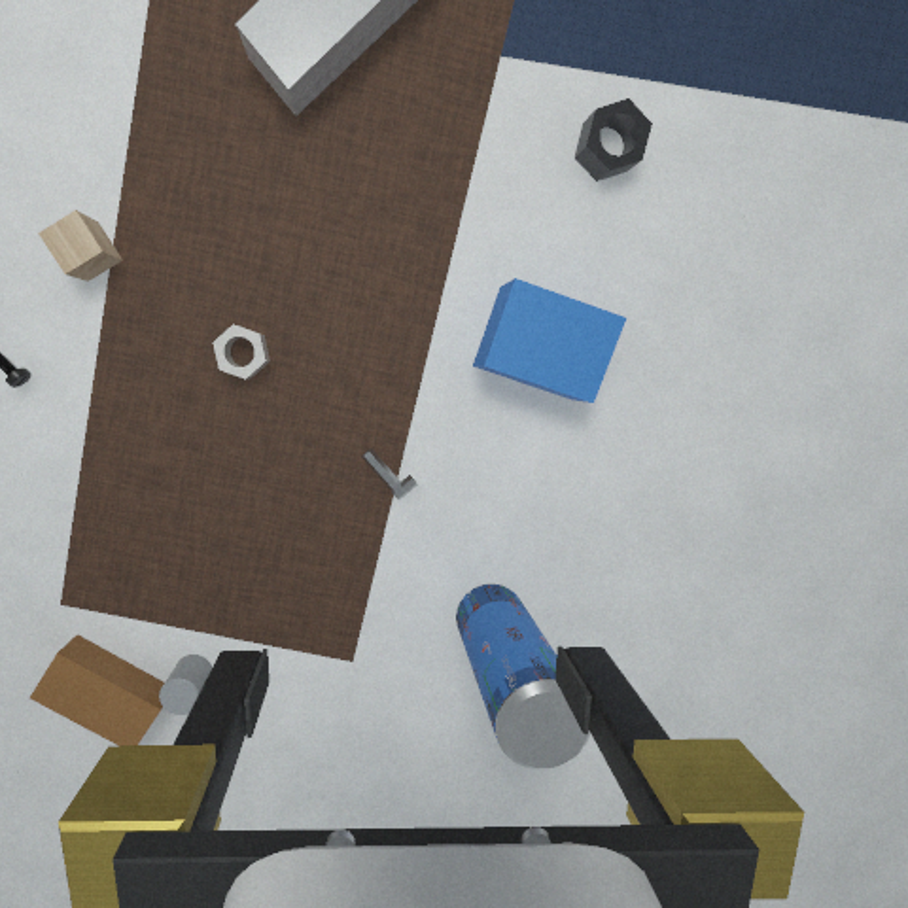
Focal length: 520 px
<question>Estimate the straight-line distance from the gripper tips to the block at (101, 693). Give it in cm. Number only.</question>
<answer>32.7</answer>
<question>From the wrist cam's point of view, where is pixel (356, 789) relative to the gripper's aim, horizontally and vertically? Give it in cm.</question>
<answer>3.0 left and 26.5 down</answer>
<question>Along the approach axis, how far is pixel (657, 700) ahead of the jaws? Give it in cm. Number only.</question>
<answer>23.0</answer>
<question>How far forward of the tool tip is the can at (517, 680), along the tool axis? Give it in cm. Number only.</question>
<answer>10.9</answer>
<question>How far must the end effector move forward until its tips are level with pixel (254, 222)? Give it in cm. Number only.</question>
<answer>24.0</answer>
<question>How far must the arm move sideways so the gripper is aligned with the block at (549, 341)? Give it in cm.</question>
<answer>10.0 right</answer>
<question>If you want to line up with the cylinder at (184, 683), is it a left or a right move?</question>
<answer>left</answer>
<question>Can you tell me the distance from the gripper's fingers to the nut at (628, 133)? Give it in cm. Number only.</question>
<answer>36.7</answer>
